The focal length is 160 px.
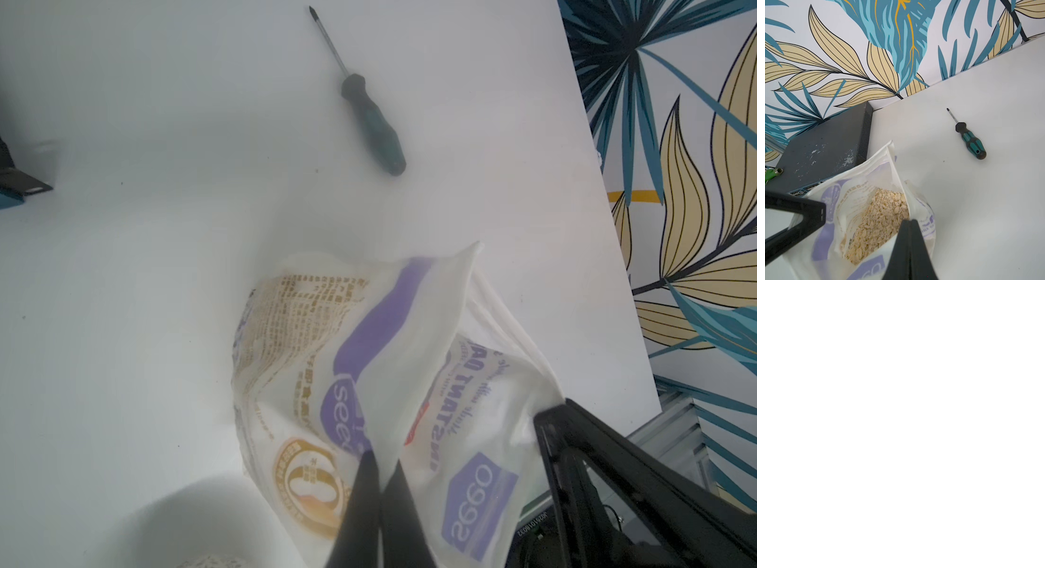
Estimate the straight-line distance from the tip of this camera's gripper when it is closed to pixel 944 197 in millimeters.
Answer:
242

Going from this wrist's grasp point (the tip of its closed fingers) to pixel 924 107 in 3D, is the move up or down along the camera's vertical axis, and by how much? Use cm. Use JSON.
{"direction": "up", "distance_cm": 14.7}

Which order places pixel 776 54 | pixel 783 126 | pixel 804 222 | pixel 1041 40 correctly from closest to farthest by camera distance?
pixel 804 222 < pixel 1041 40 < pixel 776 54 < pixel 783 126

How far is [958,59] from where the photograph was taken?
1.699 ft

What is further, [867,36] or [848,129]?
[848,129]

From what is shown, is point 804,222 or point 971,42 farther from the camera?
point 971,42

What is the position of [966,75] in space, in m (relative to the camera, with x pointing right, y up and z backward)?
(0.197, 0.191, -0.495)

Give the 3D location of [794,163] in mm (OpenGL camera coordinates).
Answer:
(-412, -84, -600)

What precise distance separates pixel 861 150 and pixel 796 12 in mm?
394

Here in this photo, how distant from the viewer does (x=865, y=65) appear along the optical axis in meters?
0.531

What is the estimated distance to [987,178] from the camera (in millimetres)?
300

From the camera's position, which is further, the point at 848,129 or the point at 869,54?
the point at 848,129

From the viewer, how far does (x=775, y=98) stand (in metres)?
0.616

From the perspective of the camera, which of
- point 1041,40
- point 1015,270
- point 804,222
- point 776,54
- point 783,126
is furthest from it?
point 783,126

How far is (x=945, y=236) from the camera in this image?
11.01 inches

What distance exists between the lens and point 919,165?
38.9cm

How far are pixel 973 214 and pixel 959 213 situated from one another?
0.078 ft

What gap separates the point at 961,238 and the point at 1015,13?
0.558 m

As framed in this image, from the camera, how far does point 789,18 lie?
1.441ft

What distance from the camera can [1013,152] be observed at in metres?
0.303

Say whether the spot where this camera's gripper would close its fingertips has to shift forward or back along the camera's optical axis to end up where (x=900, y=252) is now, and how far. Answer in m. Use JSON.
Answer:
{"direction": "back", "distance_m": 0.026}

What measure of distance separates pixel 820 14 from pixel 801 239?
0.529 m

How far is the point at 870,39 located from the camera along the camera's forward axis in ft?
1.566

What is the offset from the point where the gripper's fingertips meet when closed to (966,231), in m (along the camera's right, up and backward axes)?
(0.103, -0.097, -0.173)

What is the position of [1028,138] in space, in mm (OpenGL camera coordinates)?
(243, 2, -304)

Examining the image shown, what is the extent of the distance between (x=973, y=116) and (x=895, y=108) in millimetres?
286

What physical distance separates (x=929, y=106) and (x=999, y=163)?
260mm
